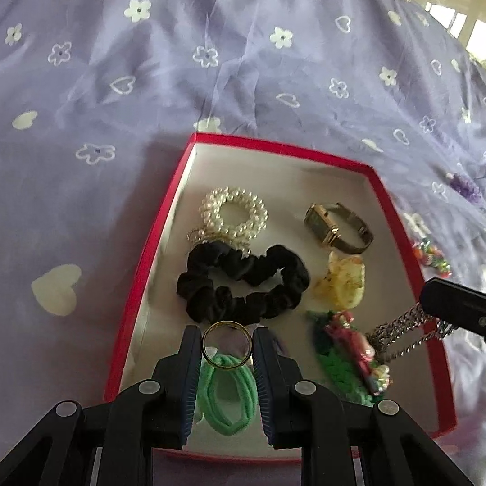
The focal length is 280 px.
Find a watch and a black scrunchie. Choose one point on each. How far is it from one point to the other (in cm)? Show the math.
Watch: at (317, 219), depth ≈ 22.5 cm
Black scrunchie: at (207, 305), depth ≈ 16.5 cm
Offset in the image plane ≈ 10.9 cm
Depth offset = 22.5 − 16.5 = 6.0 cm
Straight-line distance = √(offset in the image plane² + depth offset²) = √(10.9² + 6.0²) = 12.4 cm
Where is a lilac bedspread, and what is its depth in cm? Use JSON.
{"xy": [17, 211], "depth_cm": 18.4}
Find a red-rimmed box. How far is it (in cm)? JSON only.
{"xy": [289, 176], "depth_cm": 27.8}
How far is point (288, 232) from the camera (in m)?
0.231
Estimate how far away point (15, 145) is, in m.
0.224
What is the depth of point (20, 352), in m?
0.127
